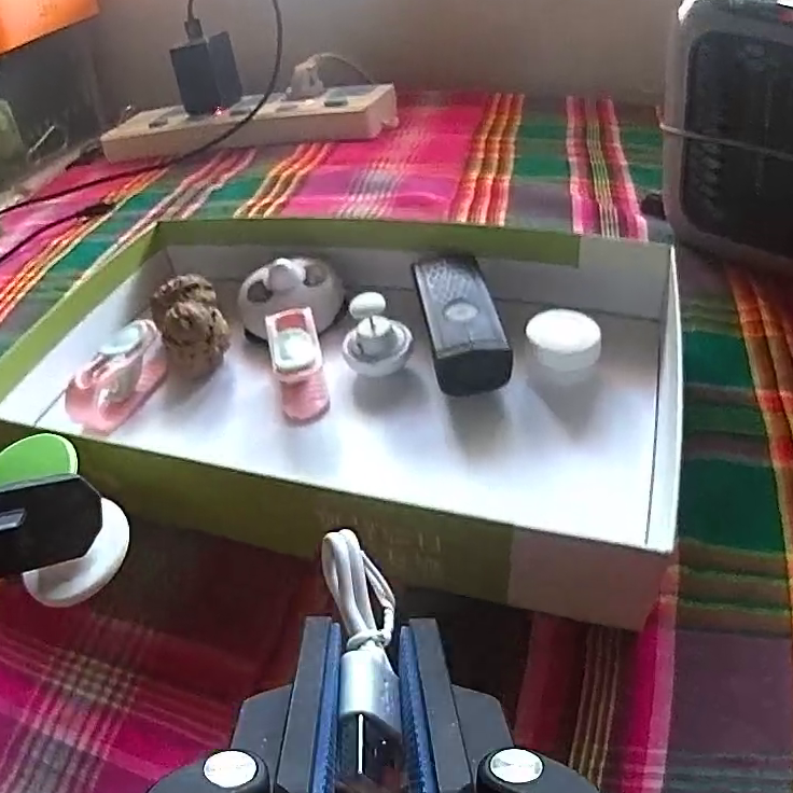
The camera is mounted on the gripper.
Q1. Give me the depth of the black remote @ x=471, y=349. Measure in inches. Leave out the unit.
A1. 8

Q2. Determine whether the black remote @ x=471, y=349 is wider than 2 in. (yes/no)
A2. no

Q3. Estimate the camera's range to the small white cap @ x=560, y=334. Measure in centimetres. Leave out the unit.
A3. 22

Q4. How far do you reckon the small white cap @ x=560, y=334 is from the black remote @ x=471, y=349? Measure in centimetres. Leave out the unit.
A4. 3

